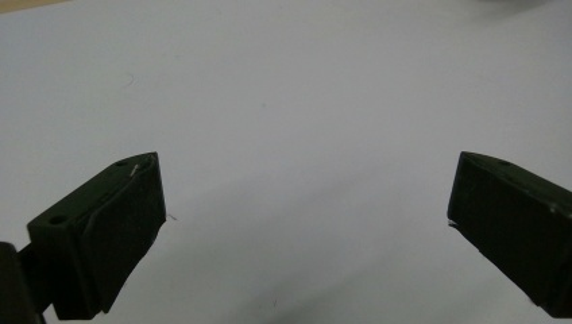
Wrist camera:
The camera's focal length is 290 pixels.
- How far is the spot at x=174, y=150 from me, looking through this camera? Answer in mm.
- 181 millimeters
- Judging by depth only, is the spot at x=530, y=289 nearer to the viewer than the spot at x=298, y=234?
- yep
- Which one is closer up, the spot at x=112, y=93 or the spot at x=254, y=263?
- the spot at x=254, y=263
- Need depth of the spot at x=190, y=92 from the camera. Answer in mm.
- 213 millimeters
